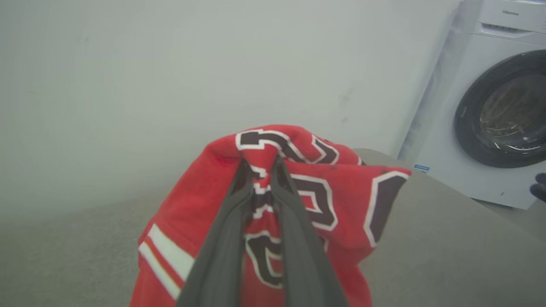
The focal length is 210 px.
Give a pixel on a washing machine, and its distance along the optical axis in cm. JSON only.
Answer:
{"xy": [490, 119], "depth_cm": 81.1}

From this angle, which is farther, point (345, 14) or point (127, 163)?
point (345, 14)

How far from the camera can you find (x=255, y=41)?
0.513m

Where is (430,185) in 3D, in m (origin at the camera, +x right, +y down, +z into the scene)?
(0.384, 0.095, 0.493)

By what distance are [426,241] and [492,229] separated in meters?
0.174

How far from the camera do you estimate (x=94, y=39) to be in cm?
38.0

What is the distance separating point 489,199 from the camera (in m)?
0.887

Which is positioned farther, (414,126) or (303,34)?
(414,126)

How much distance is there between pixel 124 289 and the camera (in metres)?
0.218

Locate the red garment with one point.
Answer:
(192, 204)

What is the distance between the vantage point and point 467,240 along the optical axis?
336 mm

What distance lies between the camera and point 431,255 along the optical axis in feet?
0.983

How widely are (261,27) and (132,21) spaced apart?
275 mm

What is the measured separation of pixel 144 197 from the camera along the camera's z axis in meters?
0.373

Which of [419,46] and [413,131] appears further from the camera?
[413,131]

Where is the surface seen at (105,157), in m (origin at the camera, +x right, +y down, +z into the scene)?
(-0.381, 0.026, 0.467)

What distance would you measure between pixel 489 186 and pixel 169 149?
128.6 centimetres

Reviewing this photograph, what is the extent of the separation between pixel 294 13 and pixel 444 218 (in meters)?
0.568

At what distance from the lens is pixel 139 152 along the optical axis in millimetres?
495
